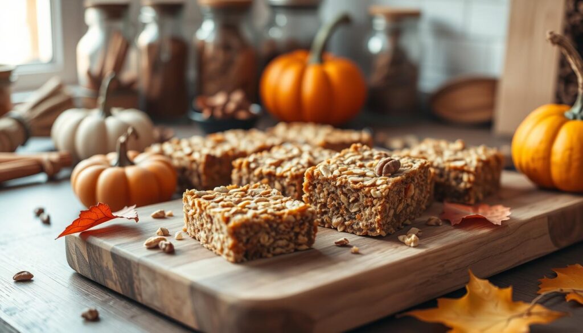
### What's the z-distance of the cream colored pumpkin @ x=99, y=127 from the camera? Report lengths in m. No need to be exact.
0.91

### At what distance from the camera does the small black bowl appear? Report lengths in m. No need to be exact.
0.99

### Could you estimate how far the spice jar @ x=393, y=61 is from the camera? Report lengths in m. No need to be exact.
1.10

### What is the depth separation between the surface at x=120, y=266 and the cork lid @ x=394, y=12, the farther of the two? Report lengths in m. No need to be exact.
0.38

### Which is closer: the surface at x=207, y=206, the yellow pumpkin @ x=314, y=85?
surface at x=207, y=206

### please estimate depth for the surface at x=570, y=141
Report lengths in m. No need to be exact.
0.80

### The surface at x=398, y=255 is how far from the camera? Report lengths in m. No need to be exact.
0.69

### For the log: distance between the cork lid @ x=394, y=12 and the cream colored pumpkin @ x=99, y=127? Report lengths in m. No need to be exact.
0.33

